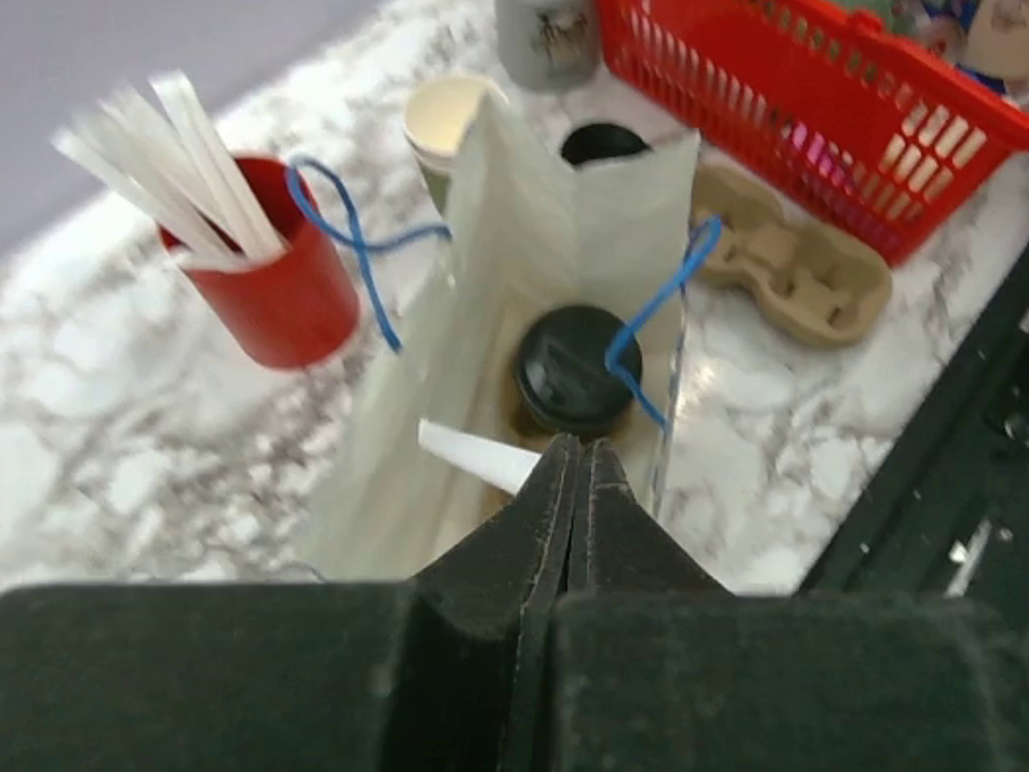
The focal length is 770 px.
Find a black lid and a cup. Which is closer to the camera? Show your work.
Black lid: pixel (568, 391), depth ≈ 51.6 cm
Cup: pixel (289, 309), depth ≈ 57.8 cm
Comparison: 51.6 < 57.8
Closer: black lid
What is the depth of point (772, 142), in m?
0.720
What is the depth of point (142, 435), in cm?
61.8
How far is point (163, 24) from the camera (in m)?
0.676
